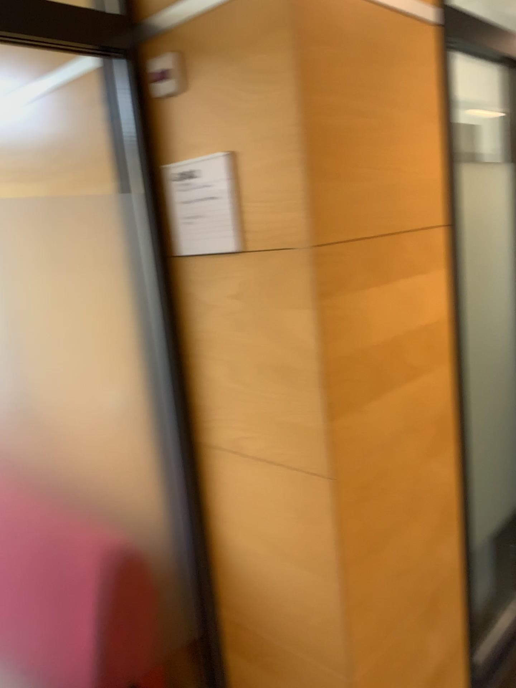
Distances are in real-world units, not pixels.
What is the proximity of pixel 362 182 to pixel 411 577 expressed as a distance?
1.04 metres

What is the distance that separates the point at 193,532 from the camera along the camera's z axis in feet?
5.28

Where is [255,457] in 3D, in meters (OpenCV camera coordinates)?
(0.00, 0.29, 1.39)

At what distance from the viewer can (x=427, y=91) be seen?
4.87 feet

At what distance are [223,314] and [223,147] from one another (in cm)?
37

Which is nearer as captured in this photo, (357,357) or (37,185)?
(357,357)

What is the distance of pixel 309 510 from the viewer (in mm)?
1310

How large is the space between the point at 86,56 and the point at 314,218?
77cm

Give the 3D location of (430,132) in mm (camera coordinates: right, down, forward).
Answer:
(453, -535, 1510)

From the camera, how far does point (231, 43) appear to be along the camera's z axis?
1.18 m

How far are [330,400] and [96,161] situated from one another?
93cm

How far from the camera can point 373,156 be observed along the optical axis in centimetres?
132

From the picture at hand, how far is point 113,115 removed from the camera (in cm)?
145

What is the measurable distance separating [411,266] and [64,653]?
4.25ft

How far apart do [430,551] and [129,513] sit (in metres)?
0.84

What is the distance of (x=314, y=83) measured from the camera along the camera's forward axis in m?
1.14

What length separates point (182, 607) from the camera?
5.30 ft

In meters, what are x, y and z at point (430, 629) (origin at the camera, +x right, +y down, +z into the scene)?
(0.50, 0.84, 1.65)

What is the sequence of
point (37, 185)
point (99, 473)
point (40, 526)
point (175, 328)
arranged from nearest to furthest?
point (40, 526) < point (99, 473) < point (175, 328) < point (37, 185)

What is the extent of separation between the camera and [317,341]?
1.20 meters

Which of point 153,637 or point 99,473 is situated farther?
point 153,637

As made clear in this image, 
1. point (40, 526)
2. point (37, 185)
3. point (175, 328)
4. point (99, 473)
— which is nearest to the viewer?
point (40, 526)

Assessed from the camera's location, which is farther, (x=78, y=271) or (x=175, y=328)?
(x=175, y=328)
